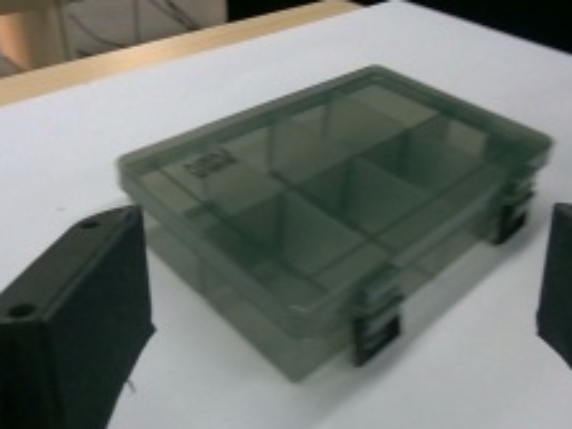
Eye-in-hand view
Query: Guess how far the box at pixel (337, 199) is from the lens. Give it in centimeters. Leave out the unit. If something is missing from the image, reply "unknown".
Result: 29.5
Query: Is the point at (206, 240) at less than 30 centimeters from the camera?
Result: yes
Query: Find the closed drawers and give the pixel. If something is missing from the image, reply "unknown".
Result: unknown
